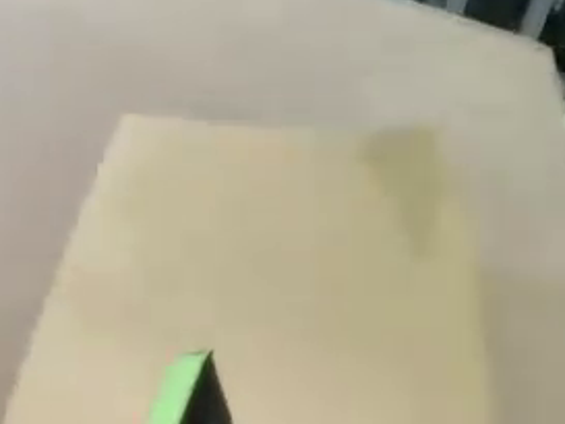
> Pixel (114, 412) — depth in centimeters? Reply in plain English.
The depth at pixel (114, 412) is 29cm.
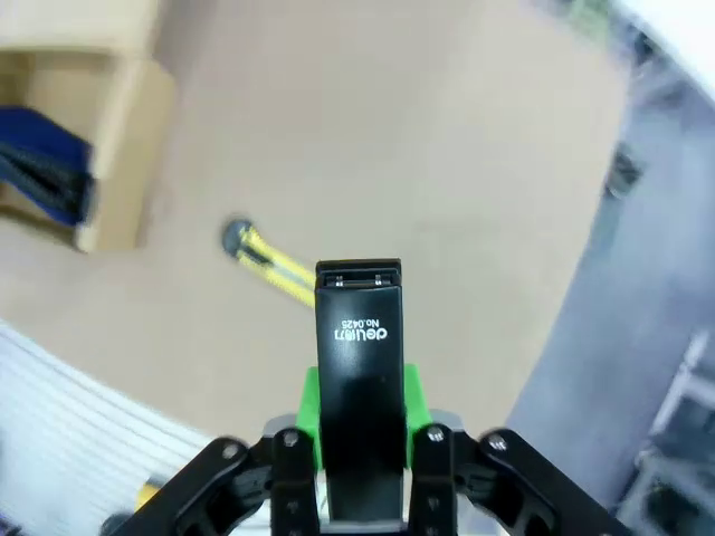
> Pixel (324, 199) — depth in centimeters? Reply in plain English.
The depth at pixel (324, 199) is 39cm.
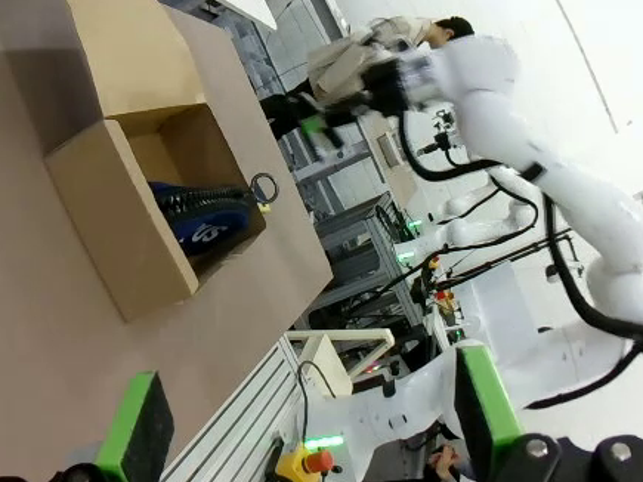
> Pixel (76, 328) — depth in centimeters? Reply in plain English.
The depth at pixel (76, 328) is 44cm.
